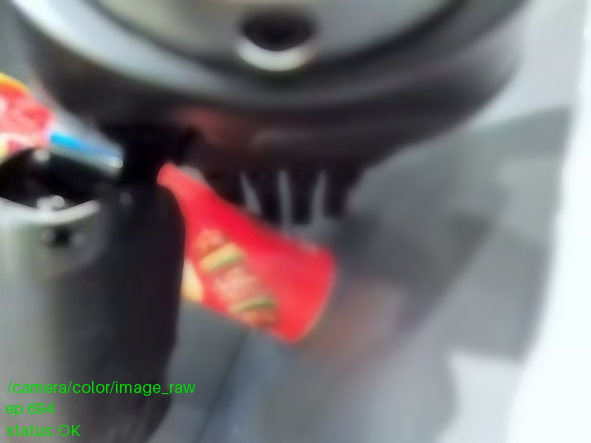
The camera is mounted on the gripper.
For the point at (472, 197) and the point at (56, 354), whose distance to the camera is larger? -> The point at (472, 197).
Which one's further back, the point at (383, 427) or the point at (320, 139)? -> The point at (383, 427).
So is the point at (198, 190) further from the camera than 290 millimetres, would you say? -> No.
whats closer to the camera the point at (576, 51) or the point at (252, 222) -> The point at (576, 51).
